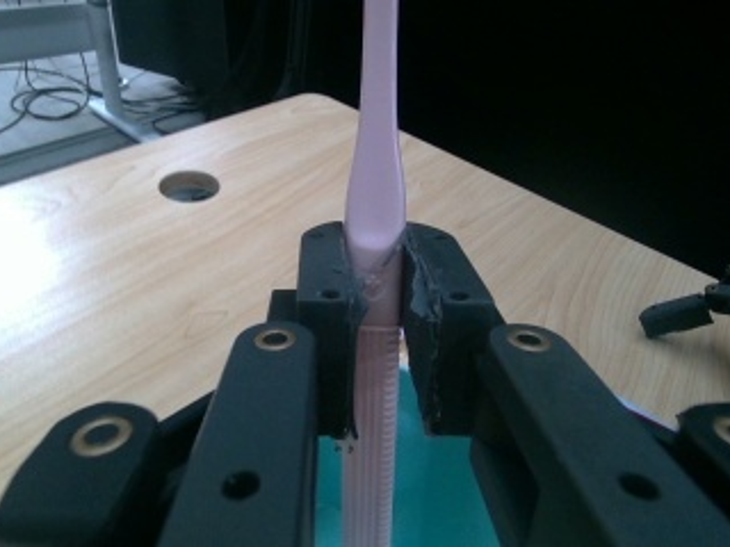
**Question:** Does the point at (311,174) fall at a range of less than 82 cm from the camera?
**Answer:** yes

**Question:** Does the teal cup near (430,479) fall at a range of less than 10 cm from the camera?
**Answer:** no

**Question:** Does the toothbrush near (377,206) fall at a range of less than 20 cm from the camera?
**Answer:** yes

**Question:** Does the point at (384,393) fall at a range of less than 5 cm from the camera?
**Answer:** no

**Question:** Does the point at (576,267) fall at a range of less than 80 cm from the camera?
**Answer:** yes

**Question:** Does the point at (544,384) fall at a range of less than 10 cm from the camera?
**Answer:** yes

